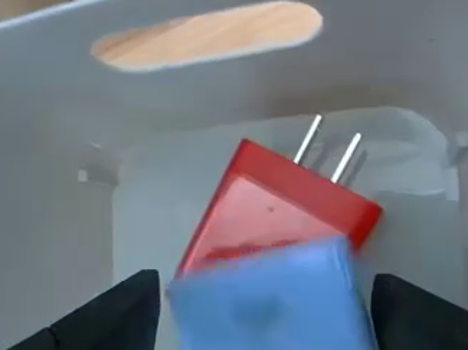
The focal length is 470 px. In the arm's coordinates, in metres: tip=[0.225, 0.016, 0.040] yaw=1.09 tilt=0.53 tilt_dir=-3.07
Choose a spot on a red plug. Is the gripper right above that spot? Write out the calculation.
Red plug: pixel (278, 206)
Where the gripper would land: (263, 291)
Offset right in the picture ≈ 0.000 m
Offset up in the picture ≈ 0.021 m
Picture right, in the arm's axes = (cos(yaw), sin(yaw)) = (cos(1.09), sin(1.09)) = (0.462, 0.887)
Picture up, in the arm's axes = (-sin(yaw), cos(yaw)) = (-0.887, 0.462)
Move = offset right · picture right + offset up · picture up = 0.000 · (0.462, 0.887) + 0.021 · (-0.887, 0.462) = (-0.019, 0.010) m
Goal = tip + move = (0.225, 0.016) + (-0.019, 0.010) = (0.206, 0.026) m
Distance to move = √((-0.019)² + 0.010²) = 0.021 m
Lined up (within 0.02 m)? 0.021 ≥ 0.02, so no
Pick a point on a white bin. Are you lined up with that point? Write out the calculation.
White bin: pixel (69, 150)
Where the gripper would land: (263, 291)
Offset right in the picture ≈ -0.071 m
Offset up in the picture ≈ 0.044 m
Picture right, in the arm's axes = (cos(yaw), sin(yaw)) = (cos(1.09), sin(1.09)) = (0.462, 0.887)
Picture up, in the arm's axes = (-sin(yaw), cos(yaw)) = (-0.887, 0.462)
Move = offset right · picture right + offset up · picture up = -0.071 · (0.462, 0.887) + 0.044 · (-0.887, 0.462) = (-0.072, -0.043) m
Goal = tip + move = (0.225, 0.016) + (-0.072, -0.043) = (0.153, -0.027) m
Distance to move = √((-0.072)² + (-0.043)²) = 0.084 m
Lined up (within 0.02 m)? 0.084 ≥ 0.02, so no
